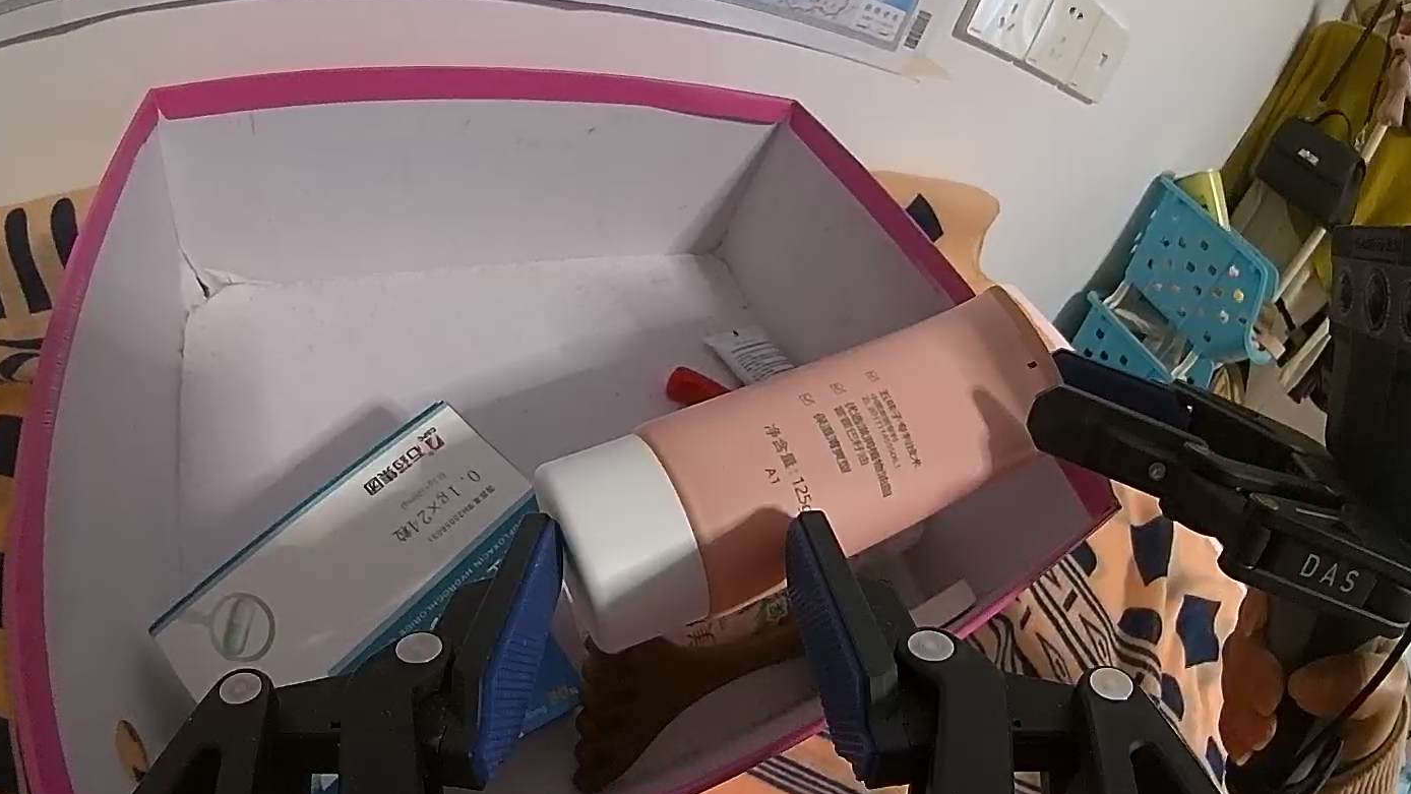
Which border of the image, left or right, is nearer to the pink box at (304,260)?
left
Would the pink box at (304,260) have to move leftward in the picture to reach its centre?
no
